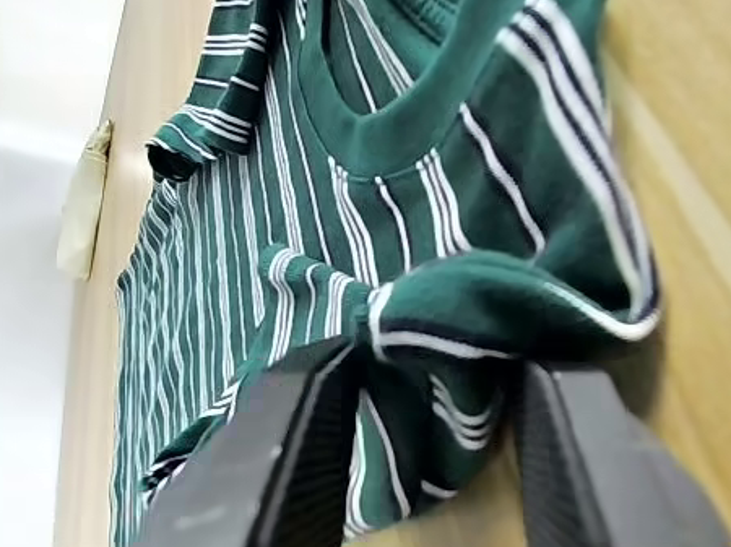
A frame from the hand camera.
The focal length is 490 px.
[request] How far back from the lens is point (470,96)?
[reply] 90mm
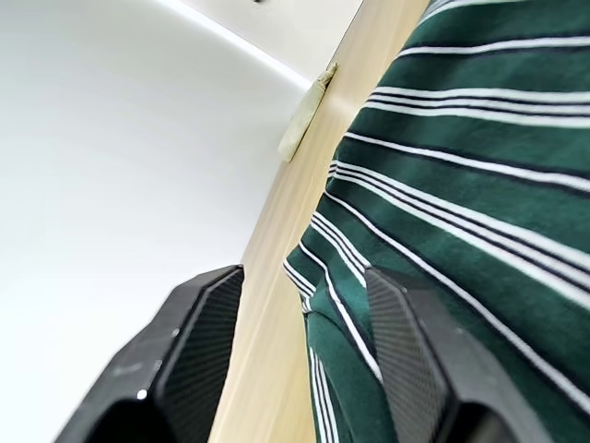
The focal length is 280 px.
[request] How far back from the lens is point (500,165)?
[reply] 91mm
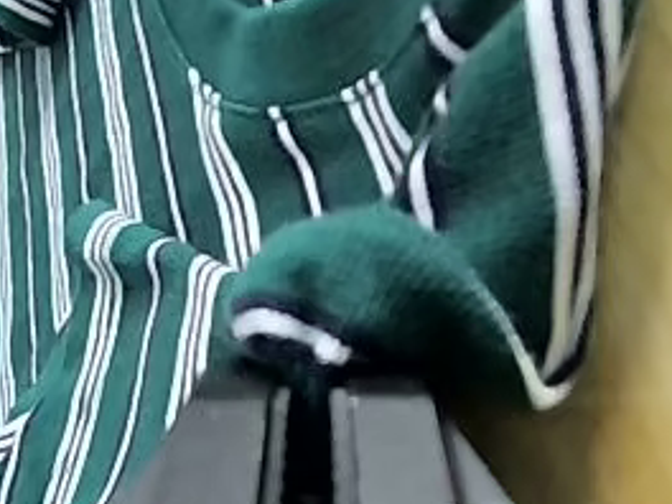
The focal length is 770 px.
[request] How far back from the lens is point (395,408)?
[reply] 74mm
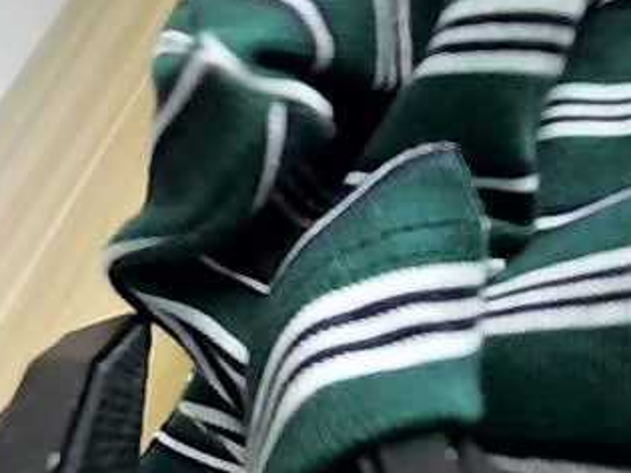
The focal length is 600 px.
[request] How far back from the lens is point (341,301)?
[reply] 68mm
